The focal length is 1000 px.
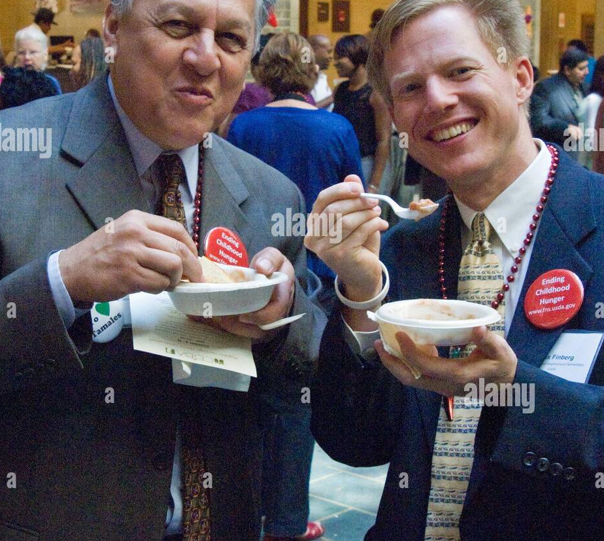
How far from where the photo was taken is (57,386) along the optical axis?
1.69 metres

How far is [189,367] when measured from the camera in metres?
1.65

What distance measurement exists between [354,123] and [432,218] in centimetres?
479

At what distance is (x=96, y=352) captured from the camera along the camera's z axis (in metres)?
1.71

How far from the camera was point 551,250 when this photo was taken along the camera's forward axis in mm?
1812

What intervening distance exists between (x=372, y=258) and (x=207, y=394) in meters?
0.38

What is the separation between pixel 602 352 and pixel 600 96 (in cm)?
772

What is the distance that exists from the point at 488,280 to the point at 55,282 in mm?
800

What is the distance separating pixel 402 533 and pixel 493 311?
54 cm

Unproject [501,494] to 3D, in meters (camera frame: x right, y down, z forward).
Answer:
(0.34, 0.38, 1.73)

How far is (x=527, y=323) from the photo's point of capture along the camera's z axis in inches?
69.9

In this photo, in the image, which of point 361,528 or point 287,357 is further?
point 361,528

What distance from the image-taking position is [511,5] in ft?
6.32

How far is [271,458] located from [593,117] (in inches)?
226

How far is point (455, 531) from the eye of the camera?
5.90 feet

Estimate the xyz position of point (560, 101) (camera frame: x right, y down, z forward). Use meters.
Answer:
(2.10, -1.38, 8.14)

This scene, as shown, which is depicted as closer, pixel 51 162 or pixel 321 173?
pixel 51 162

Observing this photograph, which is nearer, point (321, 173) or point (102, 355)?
point (102, 355)

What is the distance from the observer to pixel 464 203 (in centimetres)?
195

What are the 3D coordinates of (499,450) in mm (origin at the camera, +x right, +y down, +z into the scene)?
(322, 292, 1637)

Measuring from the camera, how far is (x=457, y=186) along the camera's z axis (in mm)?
1911
